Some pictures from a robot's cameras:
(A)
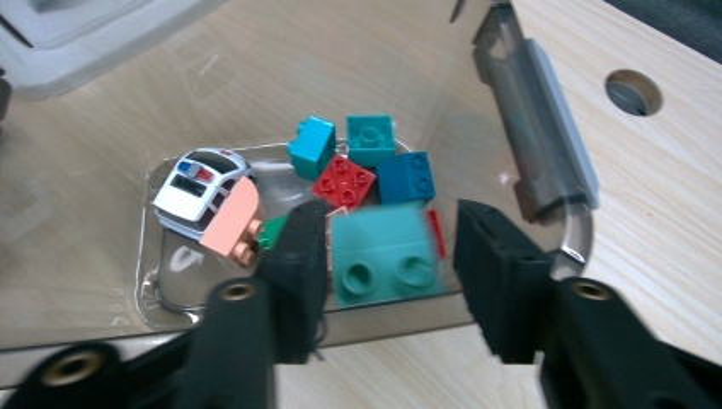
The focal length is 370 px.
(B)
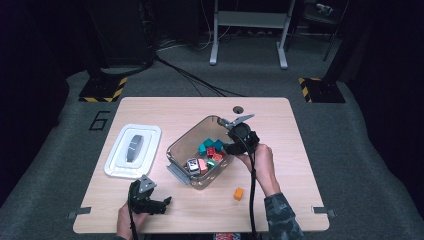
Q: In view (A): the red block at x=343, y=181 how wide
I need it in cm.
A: 3.2 centimeters or so.
